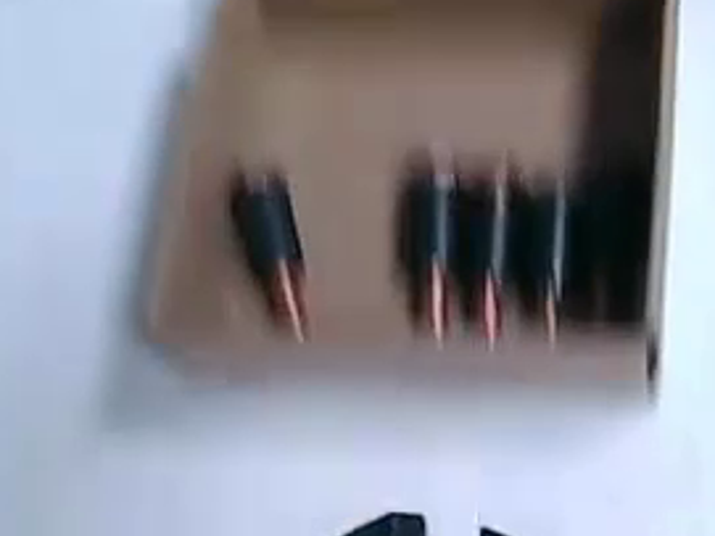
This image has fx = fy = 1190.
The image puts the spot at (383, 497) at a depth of 367 millimeters.
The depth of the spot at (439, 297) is 382 millimeters.
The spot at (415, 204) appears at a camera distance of 392 millimeters.
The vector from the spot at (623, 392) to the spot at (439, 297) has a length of 67 millimeters.
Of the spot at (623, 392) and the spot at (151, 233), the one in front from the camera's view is the spot at (623, 392).
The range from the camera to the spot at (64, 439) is 398 millimeters.
